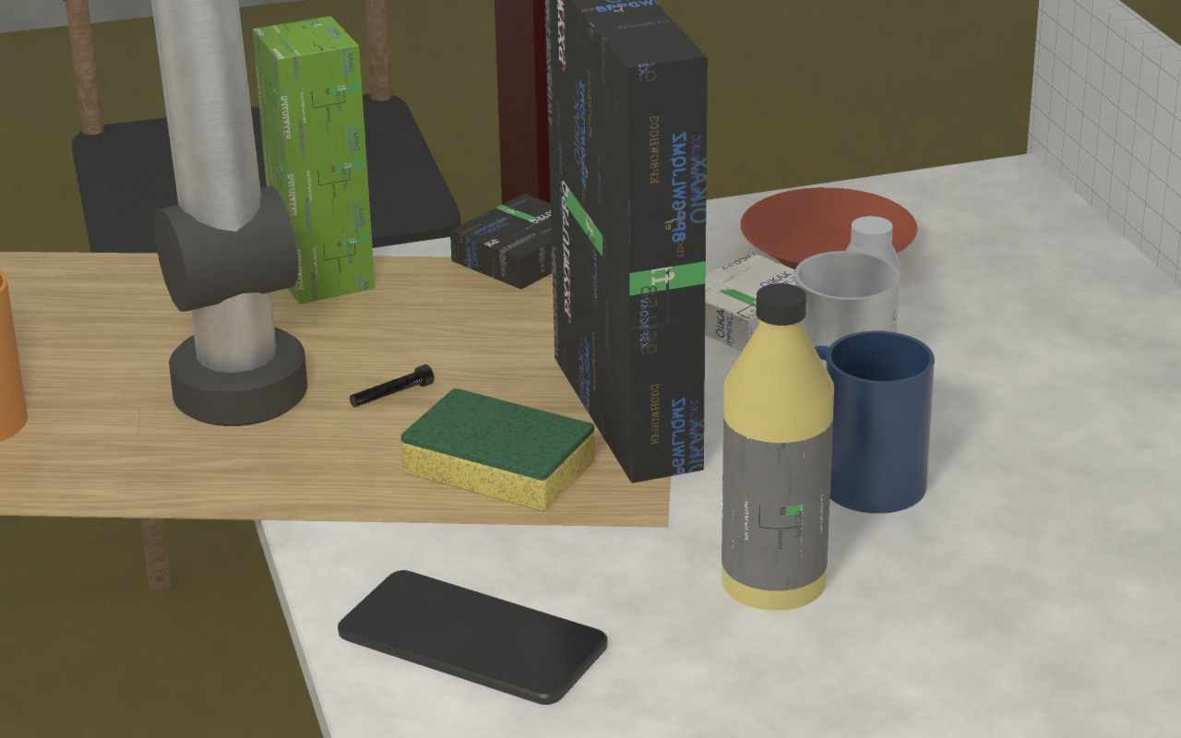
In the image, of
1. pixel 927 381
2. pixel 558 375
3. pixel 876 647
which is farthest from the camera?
pixel 558 375

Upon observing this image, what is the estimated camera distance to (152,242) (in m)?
2.889

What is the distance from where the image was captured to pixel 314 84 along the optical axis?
1.830 m

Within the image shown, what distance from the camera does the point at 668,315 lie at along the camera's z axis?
1.621m

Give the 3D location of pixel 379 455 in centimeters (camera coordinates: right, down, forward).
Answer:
(-14.8, 6.0, 171.5)

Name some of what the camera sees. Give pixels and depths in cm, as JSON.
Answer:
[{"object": "mug", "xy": [879, 420], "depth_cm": 160.6}, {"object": "bottle", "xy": [777, 460], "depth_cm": 149.1}]

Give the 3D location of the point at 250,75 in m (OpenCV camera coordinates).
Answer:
(-0.627, -0.542, 4.508)

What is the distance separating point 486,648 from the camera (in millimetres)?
1502

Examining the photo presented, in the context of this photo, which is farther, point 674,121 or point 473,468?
point 473,468

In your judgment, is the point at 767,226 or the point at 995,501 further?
the point at 767,226

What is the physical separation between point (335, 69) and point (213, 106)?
0.625 feet

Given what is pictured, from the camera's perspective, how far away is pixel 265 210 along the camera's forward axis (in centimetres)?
171.1

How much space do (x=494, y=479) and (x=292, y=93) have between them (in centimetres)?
36.5

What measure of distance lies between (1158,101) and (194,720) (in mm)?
1438

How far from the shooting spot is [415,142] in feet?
10.250

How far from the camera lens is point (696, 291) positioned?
5.310 ft

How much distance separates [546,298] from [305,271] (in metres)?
0.188

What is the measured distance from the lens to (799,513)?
4.963 ft
